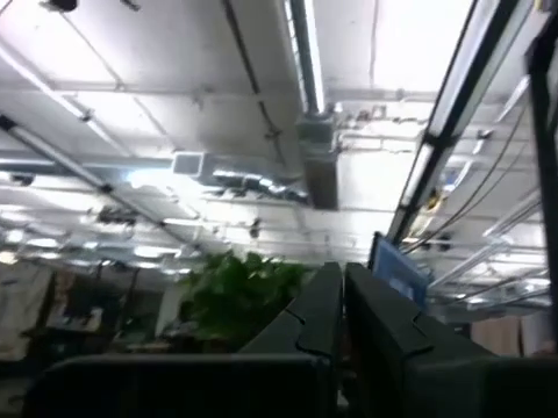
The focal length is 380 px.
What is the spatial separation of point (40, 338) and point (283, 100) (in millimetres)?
4255

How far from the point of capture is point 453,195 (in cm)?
318.6

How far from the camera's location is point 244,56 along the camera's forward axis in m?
2.096

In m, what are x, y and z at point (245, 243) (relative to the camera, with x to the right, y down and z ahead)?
(-0.371, 0.397, 4.393)

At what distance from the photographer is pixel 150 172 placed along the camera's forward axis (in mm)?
3171

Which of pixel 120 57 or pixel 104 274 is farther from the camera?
pixel 104 274

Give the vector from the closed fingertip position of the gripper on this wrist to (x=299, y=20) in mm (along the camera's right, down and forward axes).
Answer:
(73, -848, 1541)

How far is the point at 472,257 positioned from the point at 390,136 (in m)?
2.151

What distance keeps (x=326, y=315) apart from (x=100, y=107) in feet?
9.387

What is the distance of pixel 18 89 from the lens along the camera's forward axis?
2.451 metres

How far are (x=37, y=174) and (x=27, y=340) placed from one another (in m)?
2.727

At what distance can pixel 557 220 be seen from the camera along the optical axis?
0.751m

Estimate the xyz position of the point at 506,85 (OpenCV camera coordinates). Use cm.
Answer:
(132.9, -72.5, 209.2)

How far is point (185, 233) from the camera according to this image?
4.528 m

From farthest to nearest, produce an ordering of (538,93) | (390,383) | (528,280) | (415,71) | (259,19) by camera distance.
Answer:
1. (528,280)
2. (415,71)
3. (259,19)
4. (538,93)
5. (390,383)

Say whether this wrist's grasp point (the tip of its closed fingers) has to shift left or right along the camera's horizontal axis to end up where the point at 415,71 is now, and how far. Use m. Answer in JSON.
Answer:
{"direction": "right", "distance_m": 0.753}

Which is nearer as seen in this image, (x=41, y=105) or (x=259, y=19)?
(x=259, y=19)

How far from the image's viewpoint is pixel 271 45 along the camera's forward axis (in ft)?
6.626

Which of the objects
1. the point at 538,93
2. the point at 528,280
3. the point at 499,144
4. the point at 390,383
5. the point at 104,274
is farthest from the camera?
the point at 104,274

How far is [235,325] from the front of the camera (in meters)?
0.614

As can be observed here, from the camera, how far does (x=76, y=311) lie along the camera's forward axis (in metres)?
4.277

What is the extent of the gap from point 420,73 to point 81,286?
4254 mm

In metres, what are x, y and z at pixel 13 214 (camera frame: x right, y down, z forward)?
(-2.967, 0.060, 4.438)

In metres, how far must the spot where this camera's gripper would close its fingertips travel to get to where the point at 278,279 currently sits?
0.513

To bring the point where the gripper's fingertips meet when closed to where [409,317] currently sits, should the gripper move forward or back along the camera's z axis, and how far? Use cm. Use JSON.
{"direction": "back", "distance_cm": 4.0}

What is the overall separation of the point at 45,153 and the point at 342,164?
2.249 metres
